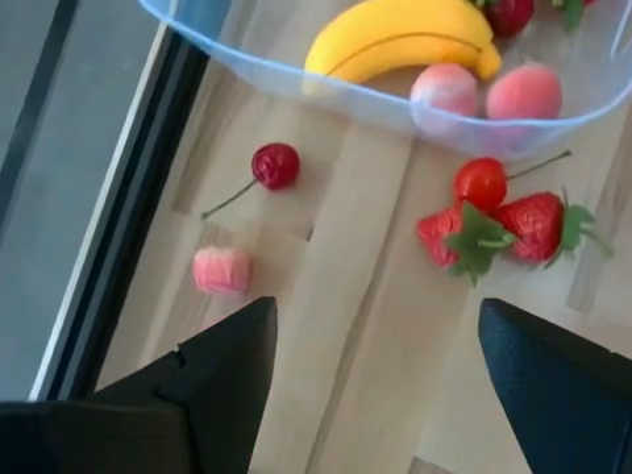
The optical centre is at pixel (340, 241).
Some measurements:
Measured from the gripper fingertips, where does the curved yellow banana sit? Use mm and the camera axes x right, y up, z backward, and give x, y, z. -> 12, 116, -89
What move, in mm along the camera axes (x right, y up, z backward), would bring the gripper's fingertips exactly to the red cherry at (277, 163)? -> -42, 59, -108
